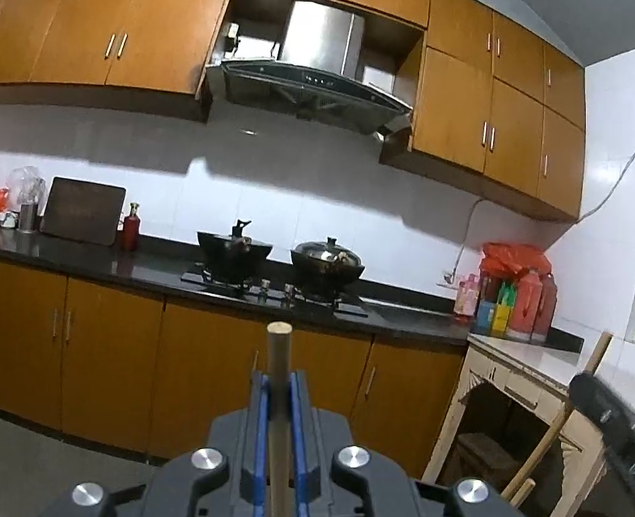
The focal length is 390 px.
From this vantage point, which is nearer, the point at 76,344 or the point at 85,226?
the point at 76,344

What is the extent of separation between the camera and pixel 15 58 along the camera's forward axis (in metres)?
1.216

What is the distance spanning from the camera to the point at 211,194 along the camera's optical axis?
180.8 centimetres

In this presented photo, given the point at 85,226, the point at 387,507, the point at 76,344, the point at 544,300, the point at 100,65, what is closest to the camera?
the point at 387,507

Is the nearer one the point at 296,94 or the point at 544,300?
the point at 296,94

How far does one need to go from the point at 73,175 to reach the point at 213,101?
816 millimetres

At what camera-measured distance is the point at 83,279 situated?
1.183 m

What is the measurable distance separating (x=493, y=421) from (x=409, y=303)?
778 mm

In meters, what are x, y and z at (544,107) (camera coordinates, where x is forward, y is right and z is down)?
(1.727, 1.254, -0.838)

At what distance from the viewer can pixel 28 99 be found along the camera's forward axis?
1475 millimetres

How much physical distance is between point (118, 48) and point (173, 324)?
1201 mm

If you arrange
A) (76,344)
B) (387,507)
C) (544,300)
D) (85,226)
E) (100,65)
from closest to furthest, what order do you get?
(387,507), (76,344), (100,65), (85,226), (544,300)

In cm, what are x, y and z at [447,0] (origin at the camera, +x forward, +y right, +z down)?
(157.5, 69.5, -132.6)

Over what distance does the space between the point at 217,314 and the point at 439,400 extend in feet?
3.182

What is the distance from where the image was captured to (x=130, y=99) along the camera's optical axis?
1.508 metres

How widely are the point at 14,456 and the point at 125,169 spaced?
1423 mm

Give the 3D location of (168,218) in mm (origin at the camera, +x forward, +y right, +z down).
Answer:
(1773, -722, -203)

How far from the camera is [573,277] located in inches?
71.24

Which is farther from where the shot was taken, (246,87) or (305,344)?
(246,87)

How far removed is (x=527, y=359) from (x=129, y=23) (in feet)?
6.762

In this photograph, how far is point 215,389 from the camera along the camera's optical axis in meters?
1.311

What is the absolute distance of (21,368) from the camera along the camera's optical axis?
3.781 feet

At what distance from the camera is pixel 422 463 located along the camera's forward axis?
1.511 meters
